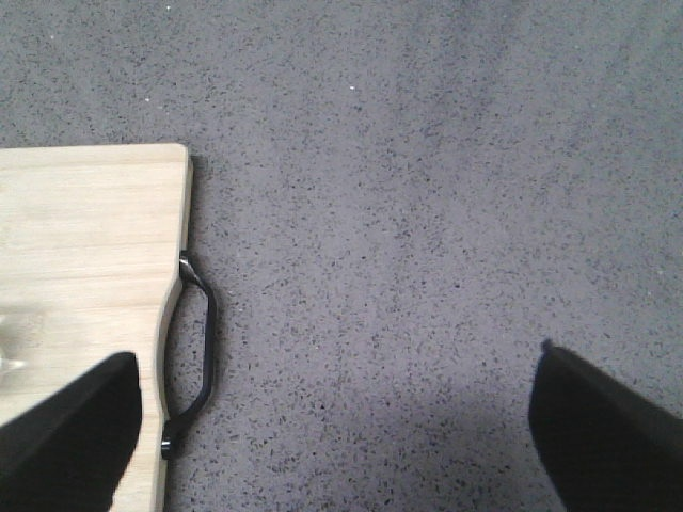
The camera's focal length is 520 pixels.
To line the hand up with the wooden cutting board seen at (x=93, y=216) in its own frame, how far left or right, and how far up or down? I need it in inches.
left 5.8 inches, down 0.9 inches
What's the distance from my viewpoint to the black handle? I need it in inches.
about 10.1 inches
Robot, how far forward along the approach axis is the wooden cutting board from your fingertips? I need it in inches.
about 8.0 inches
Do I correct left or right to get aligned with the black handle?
left
